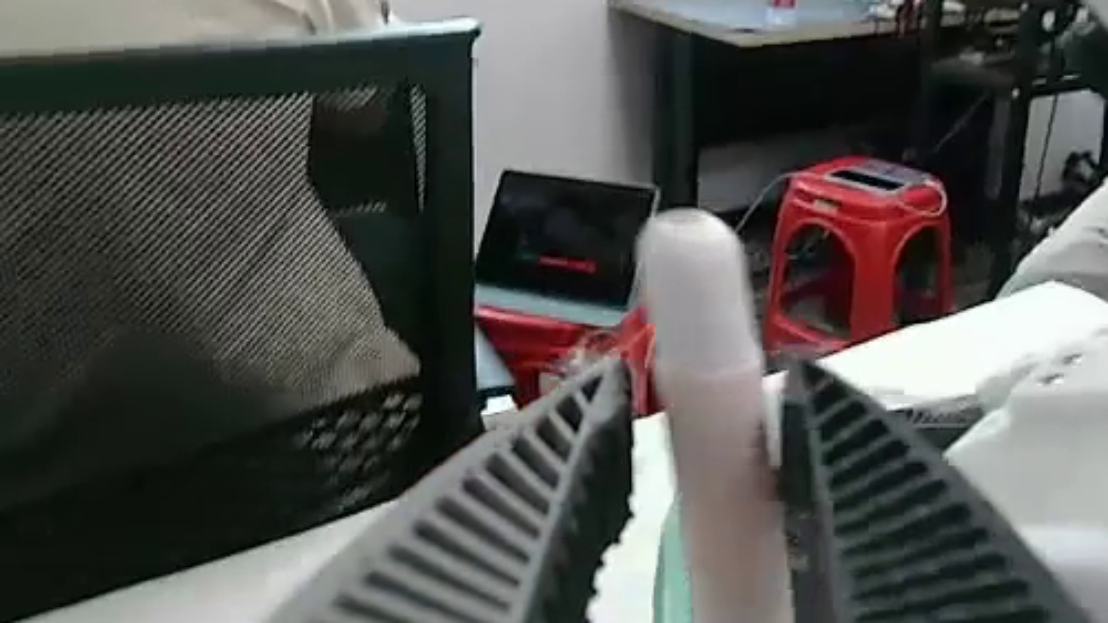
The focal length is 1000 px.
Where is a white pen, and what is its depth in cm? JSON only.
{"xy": [708, 406], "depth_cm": 12.8}
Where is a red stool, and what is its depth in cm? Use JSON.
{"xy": [867, 231], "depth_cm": 198.5}
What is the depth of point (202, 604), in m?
0.459
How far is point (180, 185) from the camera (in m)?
0.592
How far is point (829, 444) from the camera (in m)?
0.111
